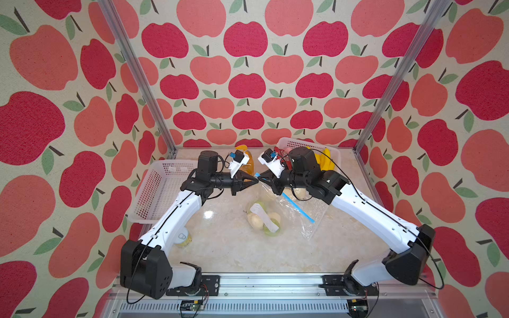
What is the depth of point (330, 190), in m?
0.492
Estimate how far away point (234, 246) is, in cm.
85.7
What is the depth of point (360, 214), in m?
0.468
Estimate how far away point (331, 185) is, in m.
0.504
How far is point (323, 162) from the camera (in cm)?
104.9
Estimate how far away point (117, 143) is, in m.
0.772
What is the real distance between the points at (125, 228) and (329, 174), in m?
0.848
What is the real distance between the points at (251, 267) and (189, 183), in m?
0.462
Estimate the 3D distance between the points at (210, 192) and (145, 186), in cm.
51.1
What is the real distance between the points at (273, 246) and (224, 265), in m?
0.220
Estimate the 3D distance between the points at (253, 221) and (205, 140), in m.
0.649
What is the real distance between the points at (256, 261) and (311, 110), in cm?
81.9
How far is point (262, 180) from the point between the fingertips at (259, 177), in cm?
1.9
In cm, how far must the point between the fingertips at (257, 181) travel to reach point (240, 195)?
9.2
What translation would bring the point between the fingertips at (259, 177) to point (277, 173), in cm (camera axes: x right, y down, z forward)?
5.7, -1.8, -9.2
